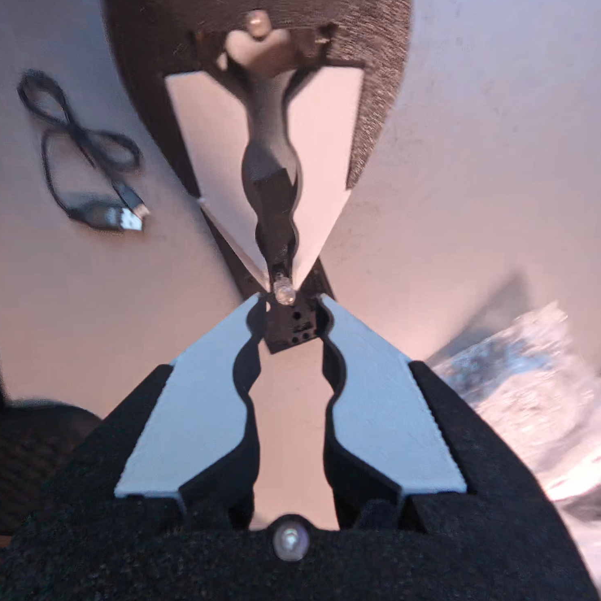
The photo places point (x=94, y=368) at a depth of 255 mm.
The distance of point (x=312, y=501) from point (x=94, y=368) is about 220 mm.
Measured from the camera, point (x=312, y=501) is 282 mm away.
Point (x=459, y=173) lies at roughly 218 mm from the camera.
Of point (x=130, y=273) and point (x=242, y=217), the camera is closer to point (x=242, y=217).
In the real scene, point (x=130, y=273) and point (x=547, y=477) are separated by 332 mm, point to point.
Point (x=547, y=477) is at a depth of 225 mm.
